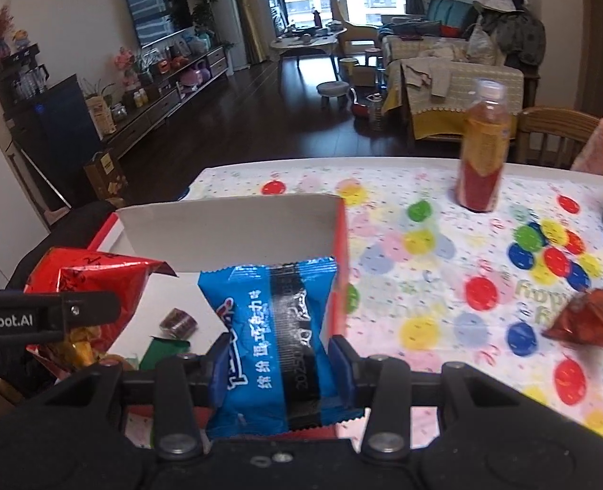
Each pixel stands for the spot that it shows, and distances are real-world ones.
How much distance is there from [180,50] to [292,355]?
4112 mm

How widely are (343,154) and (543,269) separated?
1886 millimetres

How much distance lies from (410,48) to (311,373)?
2548 millimetres

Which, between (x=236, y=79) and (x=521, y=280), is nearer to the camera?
(x=521, y=280)

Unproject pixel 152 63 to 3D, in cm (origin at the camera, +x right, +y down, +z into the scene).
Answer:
(-139.9, -175.8, 287.3)

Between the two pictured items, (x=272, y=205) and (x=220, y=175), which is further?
(x=220, y=175)

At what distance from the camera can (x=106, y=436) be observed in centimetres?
5.0

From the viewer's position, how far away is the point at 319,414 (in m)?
0.116

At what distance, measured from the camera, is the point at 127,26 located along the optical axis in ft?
8.345

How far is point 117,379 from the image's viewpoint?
75mm

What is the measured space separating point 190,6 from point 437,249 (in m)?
4.435

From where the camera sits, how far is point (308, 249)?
0.399 m

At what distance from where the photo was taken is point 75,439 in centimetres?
4.7

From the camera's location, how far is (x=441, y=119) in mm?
1802

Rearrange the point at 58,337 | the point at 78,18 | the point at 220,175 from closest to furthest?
1. the point at 58,337
2. the point at 220,175
3. the point at 78,18

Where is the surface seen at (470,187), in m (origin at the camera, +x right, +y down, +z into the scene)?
(0.236, -0.081, 0.452)

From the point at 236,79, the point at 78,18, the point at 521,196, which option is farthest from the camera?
the point at 236,79

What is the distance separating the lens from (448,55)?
1789mm

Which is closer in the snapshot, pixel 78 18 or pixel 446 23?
pixel 78 18

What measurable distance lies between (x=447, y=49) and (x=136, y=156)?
2434 millimetres

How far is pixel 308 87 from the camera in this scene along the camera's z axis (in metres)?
3.287

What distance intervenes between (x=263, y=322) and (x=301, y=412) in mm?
36

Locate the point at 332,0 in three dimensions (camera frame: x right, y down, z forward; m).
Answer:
(0.434, -3.120, 3.739)
